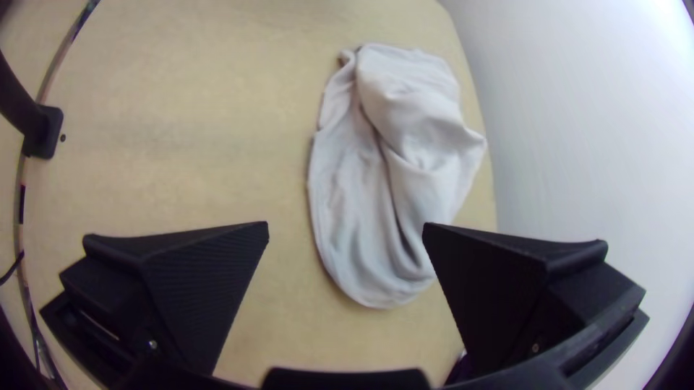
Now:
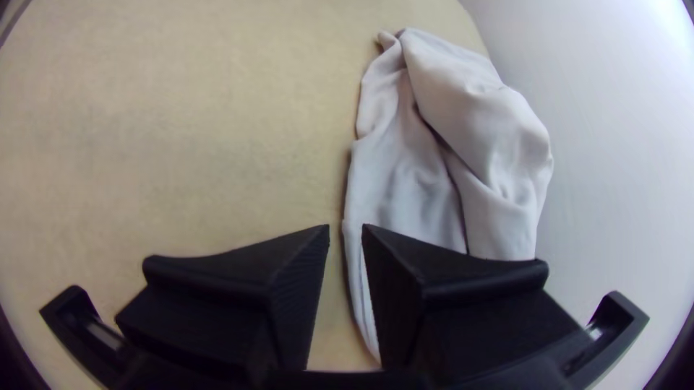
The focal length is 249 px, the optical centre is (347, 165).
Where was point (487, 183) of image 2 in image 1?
[403, 157]
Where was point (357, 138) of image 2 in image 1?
[318, 130]
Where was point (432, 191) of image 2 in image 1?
[369, 162]
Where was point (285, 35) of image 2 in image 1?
[270, 65]
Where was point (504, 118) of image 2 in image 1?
[414, 112]
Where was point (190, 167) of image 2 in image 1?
[218, 149]
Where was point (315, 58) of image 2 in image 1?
[291, 79]
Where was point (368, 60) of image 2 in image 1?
[331, 74]
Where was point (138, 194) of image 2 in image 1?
[188, 165]
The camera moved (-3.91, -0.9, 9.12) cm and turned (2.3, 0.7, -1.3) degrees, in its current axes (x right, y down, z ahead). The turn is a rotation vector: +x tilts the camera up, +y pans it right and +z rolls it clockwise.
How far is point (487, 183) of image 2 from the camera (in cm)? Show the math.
Same point in image 1: (403, 157)
Lens distortion: too large to triangulate
Estimated depth ≈ 14.1 cm
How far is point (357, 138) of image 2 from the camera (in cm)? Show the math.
Same point in image 1: (318, 130)
Lens distortion: small
Without the rotation = (318, 130) rotated by (-2.3, -0.7, 1.3) degrees = (316, 139)
Parallax in x = 316 - 357 = -41 px
Pixels from centre = 316 - 347 = -31 px
Depth = (focal length * move right - pixels from centre * move ahead) / parallax = (249 * (-3.91) - (-31) * 9.12) / (-41) = (-973.59 - (-282.72)) / (-41) = -690.87 / (-41) = 16.9 cm
